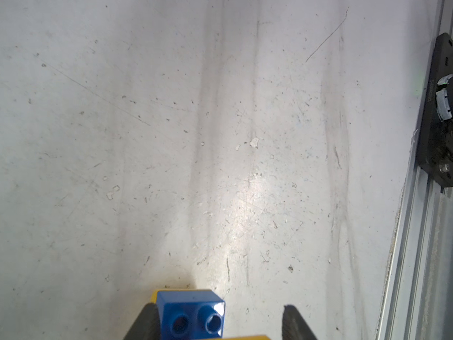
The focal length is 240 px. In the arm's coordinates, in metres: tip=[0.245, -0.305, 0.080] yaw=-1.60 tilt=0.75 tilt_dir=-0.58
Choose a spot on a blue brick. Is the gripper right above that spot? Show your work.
Blue brick: pixel (191, 311)
Going straight down, the gripper lands at: (224, 317)
Offset right in the image ≈ -0.004 m
Offset up in the image ≈ -0.005 m (measured in the arm's xy plane; from this camera angle, the point appears above the landing spot)
Image right, in the arm's axes = (cos(yaw), sin(yaw)) = (cos(-1.60), sin(-1.60)) = (-0.029, -1.000)
Image up, in the arm's axes = (-sin(yaw), cos(yaw)) = (1.000, -0.029)
Move = offset right × image right + offset up × image up = -0.004 × (-0.029, -1.000) + (-0.005) × (1.000, -0.029) = (-0.005, 0.004) m
New position = tip + move = (0.245, -0.305) + (-0.005, 0.004) = (0.240, -0.301) m
Length of the move = √((-0.005)² + 0.004²) = 0.006 m
Lined up (within 0.02 m)? 0.006 < 0.02, so yes
